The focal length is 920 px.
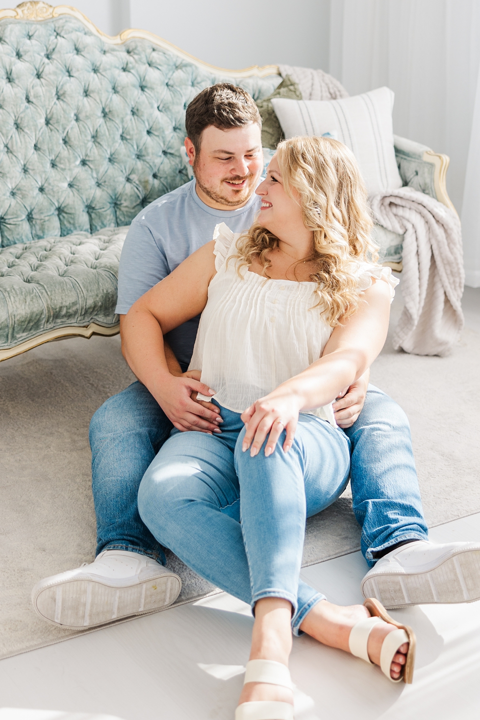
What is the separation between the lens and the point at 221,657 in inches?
63.6

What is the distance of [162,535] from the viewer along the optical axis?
1.67 m

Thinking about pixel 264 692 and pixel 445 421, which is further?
pixel 445 421

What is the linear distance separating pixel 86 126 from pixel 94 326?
0.76 meters

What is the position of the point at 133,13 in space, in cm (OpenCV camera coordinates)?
(-45, -146, 381)

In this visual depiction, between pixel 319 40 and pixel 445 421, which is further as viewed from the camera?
pixel 319 40

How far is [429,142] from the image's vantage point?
3.82m

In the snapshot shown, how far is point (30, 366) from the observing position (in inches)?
114

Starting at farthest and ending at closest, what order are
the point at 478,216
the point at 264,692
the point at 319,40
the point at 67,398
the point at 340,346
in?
1. the point at 319,40
2. the point at 478,216
3. the point at 67,398
4. the point at 340,346
5. the point at 264,692

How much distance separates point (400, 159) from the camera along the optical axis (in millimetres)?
3197

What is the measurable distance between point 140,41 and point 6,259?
933mm

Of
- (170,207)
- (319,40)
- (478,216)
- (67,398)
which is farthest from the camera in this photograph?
(319,40)

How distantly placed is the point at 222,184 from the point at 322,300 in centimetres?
49

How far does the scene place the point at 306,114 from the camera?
9.92ft

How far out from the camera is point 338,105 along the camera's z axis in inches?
121

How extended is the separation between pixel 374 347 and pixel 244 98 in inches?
28.1

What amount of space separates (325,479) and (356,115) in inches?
67.5

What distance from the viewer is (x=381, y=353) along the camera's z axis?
119 inches

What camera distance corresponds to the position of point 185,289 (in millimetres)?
1973

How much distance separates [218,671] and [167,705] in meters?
0.11

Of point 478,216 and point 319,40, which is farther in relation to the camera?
point 319,40

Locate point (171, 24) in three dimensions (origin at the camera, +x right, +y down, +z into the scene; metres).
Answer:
(-0.30, -1.46, 3.93)

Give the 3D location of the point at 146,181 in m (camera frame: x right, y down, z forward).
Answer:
(-0.30, -0.58, 2.98)
